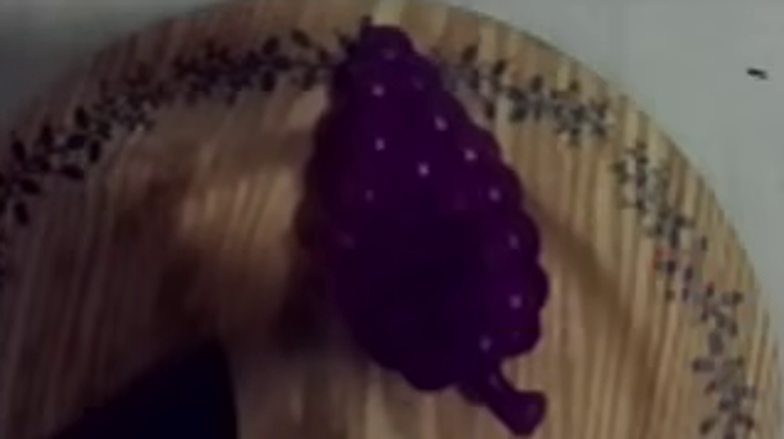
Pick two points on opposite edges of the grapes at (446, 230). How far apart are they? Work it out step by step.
True size ≈ 8.5 cm
Edge pixels: (333, 310), (516, 181)
Size in the image = √((516 − 333)² + (310 − 181)²) = 224 px
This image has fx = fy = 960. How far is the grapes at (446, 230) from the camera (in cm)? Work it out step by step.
Distance = focal length × true size / size in the image = 960 × 8.5 / 224 = 36.4 cm
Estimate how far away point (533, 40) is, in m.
0.376
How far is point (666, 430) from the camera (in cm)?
36.4
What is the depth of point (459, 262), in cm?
34.7
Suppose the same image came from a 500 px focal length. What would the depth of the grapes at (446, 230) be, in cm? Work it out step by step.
Distance = focal length × true size / size in the image = 500 × 8.5 / 224 = 19.0 cm
